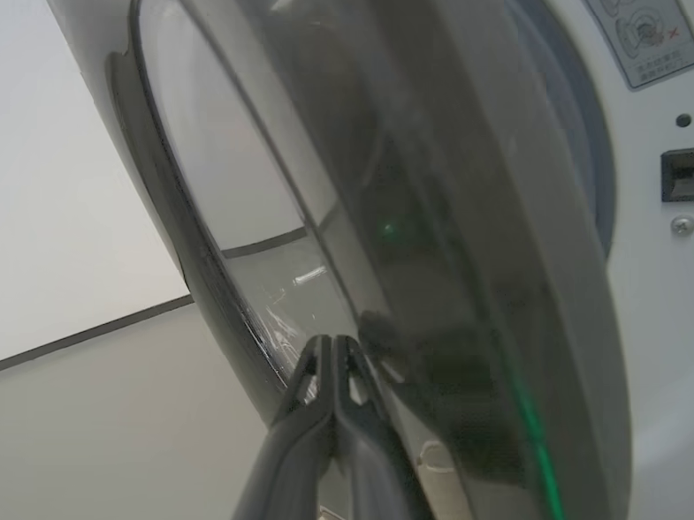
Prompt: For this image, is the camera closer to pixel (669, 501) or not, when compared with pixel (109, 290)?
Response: Yes

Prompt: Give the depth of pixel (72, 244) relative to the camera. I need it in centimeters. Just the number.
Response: 123.2

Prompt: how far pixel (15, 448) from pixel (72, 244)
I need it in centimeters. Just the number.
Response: 57.4

